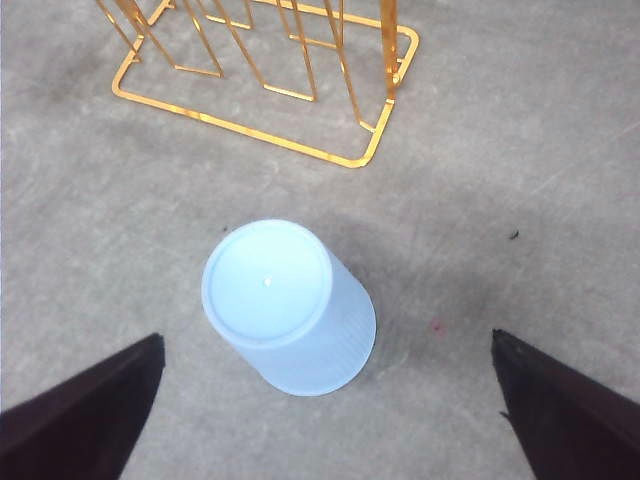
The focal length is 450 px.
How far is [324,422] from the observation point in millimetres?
268

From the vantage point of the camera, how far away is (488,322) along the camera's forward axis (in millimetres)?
276

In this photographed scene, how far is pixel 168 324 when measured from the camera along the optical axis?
0.302 meters

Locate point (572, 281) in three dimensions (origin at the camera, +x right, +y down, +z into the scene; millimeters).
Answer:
(149, 26, 278)

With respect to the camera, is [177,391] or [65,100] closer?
[177,391]

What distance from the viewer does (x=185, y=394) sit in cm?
28.4

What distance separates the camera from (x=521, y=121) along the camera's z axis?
1.054ft

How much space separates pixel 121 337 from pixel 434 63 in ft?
0.987

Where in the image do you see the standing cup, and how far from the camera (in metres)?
[291, 305], 0.184 metres

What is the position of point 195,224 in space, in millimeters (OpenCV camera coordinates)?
(-96, -10, 327)

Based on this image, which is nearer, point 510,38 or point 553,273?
point 553,273

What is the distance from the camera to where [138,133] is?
0.363m

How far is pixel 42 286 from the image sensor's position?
325 mm

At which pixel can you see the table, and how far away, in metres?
[520, 180], 0.306 metres

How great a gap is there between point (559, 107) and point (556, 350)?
17.0cm

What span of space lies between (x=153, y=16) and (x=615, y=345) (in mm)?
438

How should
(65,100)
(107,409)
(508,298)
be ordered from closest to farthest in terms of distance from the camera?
(107,409), (508,298), (65,100)

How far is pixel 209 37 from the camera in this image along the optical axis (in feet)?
1.280

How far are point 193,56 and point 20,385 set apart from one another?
0.920 feet
